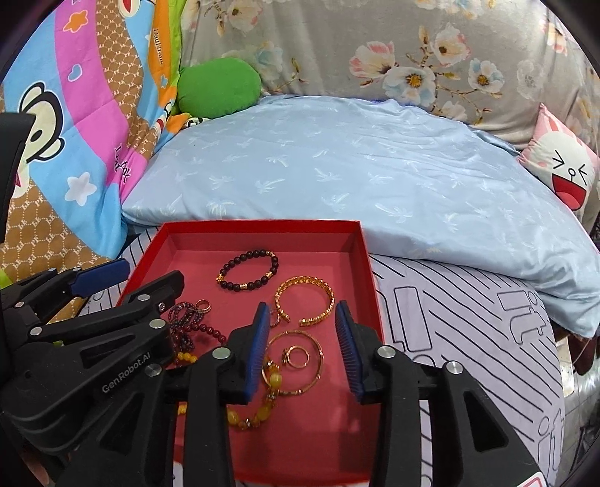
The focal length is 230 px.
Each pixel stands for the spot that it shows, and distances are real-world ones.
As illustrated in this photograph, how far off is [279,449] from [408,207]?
307mm

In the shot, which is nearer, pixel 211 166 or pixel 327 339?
pixel 327 339

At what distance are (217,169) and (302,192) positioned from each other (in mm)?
167

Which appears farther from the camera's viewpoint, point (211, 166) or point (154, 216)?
point (211, 166)

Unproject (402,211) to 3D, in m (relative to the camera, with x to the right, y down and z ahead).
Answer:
(0.132, -0.054, 0.280)

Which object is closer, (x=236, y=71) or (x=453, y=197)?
(x=453, y=197)

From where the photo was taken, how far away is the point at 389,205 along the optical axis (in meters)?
0.288

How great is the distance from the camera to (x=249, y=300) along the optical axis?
0.231 meters

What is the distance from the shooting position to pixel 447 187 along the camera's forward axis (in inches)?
13.14

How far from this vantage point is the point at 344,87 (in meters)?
0.746

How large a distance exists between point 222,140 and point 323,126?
10.14 inches

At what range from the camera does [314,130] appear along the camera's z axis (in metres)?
0.509

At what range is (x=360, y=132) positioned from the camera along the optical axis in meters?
0.507

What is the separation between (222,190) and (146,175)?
220 mm

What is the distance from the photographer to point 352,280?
24.6cm

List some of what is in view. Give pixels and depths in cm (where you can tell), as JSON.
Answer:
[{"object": "thin gold hoop", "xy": [296, 360]}, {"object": "striped sheet", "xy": [450, 318], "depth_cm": 20.2}, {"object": "gold cuff bangle", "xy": [306, 302]}]

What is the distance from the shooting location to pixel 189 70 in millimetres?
601

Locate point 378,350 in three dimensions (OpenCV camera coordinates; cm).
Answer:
(2.8, 3.6, 7.5)
